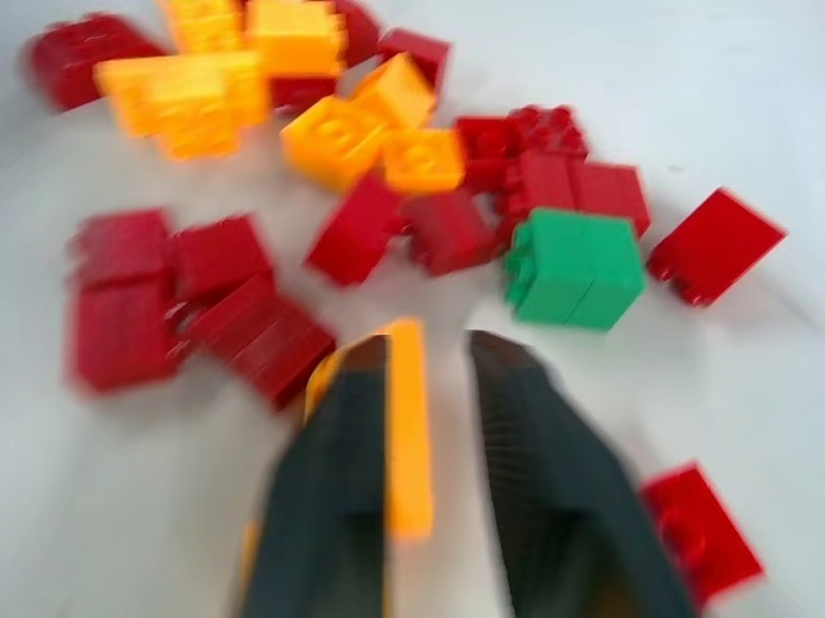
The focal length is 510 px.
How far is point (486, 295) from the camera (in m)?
0.19
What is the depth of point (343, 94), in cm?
24.5
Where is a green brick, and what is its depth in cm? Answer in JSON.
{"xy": [616, 286], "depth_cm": 16.6}
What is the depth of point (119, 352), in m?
0.15
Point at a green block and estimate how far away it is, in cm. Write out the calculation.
Pixel: (548, 263)
Endpoints: (549, 209), (549, 322)
Span in the image = 322 - 209 = 113 px
Actual span ≈ 4.0 cm
Distance = focal length * actual span / span in the image = 510 * 4.0 / 113 = 18.1 cm
